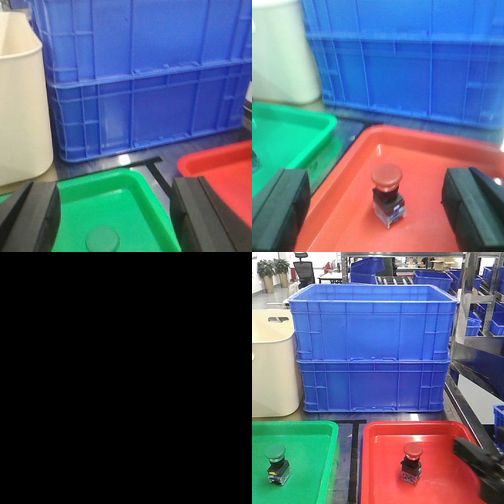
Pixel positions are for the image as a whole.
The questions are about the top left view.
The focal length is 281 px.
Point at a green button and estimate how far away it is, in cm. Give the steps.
Pixel: (102, 247)
Edge pixels: (88, 250), (116, 250)
Span in the image = 116 - 88 = 28 px
Actual span: about 3.0 cm
Depth = focal length * actual span / span in the image = 281 * 3.0 / 28 = 30.1 cm
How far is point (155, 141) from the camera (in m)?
0.582
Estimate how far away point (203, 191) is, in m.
0.099
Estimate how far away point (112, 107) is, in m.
0.508
